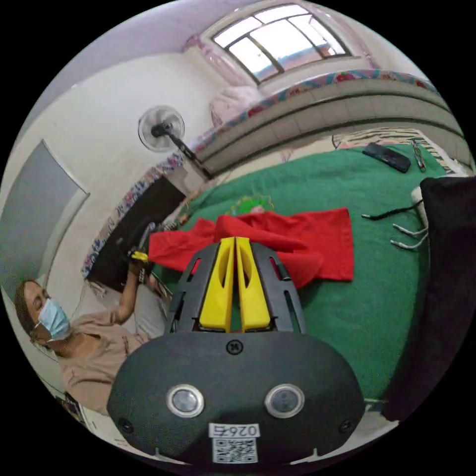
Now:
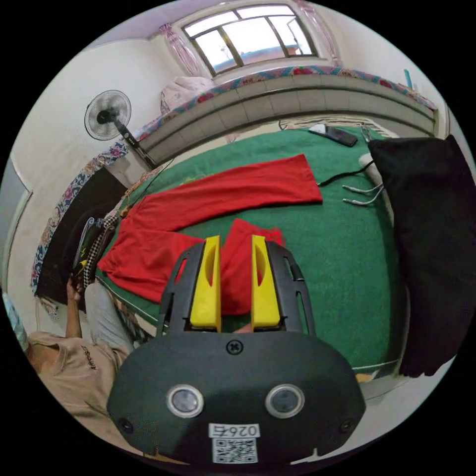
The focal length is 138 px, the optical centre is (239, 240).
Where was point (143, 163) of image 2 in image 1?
[200, 173]
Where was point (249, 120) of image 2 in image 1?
[301, 132]
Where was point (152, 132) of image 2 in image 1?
[207, 144]
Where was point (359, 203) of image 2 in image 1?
[405, 246]
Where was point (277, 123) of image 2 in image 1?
[330, 138]
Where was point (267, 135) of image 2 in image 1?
[321, 155]
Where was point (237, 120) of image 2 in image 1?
[289, 132]
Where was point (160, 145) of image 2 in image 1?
[216, 156]
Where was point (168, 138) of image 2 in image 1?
[223, 149]
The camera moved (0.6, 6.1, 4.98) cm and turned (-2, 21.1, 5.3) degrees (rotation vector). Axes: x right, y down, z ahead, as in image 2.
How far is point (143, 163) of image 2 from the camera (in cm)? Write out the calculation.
In image 1: (200, 173)
Lens distortion: too large to triangulate
Depth by eye ~ 153.3 cm
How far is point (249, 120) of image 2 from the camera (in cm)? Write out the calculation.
In image 1: (301, 132)
Lens distortion: too large to triangulate
Depth by eye ~ 103.6 cm
